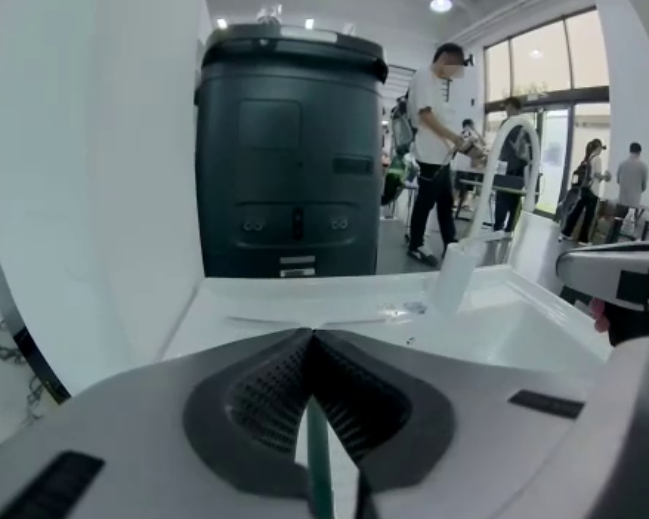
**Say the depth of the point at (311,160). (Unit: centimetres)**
About 51.4 cm.

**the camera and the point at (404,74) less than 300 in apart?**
yes

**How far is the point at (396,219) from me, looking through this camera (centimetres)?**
Maybe 289.7 cm.

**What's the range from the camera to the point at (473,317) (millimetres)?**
I'd estimate 380 mm.

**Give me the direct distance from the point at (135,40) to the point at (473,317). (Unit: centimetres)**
I get 62.8 cm.

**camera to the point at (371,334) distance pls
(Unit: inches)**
It's roughly 13.4 in from the lens.

